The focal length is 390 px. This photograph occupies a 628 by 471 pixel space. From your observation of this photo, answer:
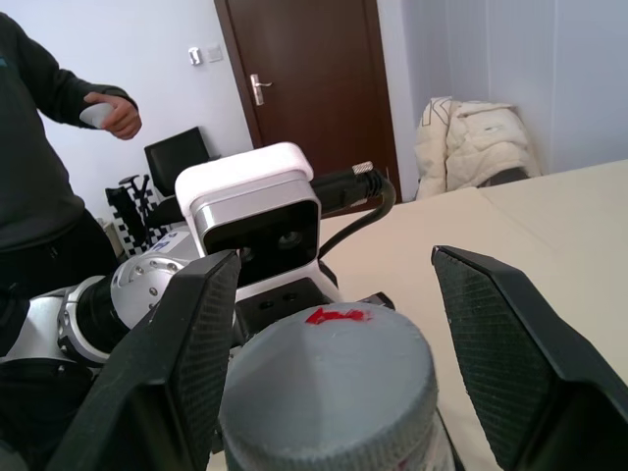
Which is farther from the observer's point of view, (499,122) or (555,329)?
(499,122)

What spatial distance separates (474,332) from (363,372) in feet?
0.083

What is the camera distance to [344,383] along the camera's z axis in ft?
0.265

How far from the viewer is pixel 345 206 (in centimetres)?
15.9

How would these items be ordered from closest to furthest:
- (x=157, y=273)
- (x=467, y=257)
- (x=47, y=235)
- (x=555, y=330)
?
(x=555, y=330), (x=467, y=257), (x=157, y=273), (x=47, y=235)

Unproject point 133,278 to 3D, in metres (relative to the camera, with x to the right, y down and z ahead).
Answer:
(-0.104, 0.029, 0.234)

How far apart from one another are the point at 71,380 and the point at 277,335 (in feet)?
0.804

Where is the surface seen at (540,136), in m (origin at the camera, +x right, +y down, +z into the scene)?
(0.607, -0.241, 1.005)

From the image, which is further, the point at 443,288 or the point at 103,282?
the point at 103,282

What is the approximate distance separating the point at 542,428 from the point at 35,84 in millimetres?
1097

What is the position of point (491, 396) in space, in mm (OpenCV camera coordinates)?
(36, 33, 76)

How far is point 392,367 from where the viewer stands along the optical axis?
3.19 inches

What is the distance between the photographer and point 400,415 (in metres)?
0.072

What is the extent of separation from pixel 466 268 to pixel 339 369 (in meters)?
0.036

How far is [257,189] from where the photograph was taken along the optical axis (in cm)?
12.8

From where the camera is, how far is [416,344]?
84 millimetres

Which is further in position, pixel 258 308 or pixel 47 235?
pixel 47 235

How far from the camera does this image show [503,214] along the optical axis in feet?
1.907

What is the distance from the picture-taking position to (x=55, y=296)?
27.8cm

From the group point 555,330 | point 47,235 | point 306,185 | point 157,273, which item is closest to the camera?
point 555,330

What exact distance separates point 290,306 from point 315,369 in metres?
0.065

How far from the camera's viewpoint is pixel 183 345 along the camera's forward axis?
62 millimetres
